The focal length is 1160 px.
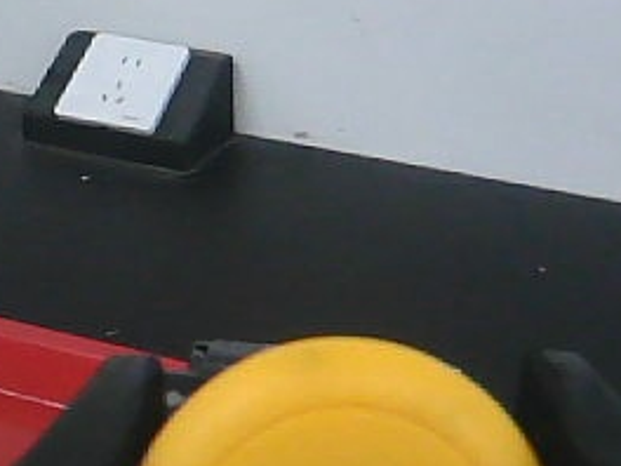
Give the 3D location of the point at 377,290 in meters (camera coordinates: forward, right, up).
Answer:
(0.747, 0.043, -0.037)

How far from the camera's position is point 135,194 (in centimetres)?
85.8

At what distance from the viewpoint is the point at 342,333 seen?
2.302 ft

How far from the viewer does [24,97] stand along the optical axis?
1.023m

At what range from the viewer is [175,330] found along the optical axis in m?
0.698

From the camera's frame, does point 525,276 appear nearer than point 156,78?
Yes

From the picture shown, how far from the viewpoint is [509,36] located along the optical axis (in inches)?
33.55

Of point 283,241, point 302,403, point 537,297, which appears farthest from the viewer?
point 283,241

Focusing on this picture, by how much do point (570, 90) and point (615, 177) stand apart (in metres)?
0.076

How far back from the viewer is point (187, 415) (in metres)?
0.106

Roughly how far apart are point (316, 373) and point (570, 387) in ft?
0.078

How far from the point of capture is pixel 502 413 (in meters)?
0.108

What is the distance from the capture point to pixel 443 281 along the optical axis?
0.761 m

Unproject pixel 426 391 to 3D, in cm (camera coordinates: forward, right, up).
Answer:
(10.4, 1.0, -1.4)

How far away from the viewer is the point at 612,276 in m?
0.774

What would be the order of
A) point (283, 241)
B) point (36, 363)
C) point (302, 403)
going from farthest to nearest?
point (283, 241) → point (36, 363) → point (302, 403)

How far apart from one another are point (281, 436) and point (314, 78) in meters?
0.836

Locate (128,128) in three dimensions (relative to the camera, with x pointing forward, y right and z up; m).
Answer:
(0.898, -0.141, 0.081)

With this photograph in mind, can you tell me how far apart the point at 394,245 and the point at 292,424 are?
702 mm

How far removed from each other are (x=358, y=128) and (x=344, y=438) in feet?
2.744

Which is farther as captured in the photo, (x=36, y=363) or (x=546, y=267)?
(x=546, y=267)
